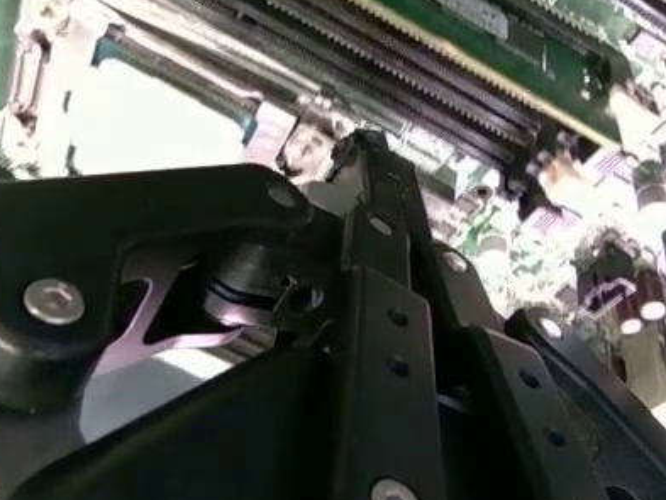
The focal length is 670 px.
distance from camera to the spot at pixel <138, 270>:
9.3 centimeters
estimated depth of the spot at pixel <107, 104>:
16.9 centimeters
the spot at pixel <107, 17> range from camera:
15.3 centimeters
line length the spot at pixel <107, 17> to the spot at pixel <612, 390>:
13.2 centimeters
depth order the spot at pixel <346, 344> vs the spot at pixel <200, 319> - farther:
the spot at pixel <200, 319>
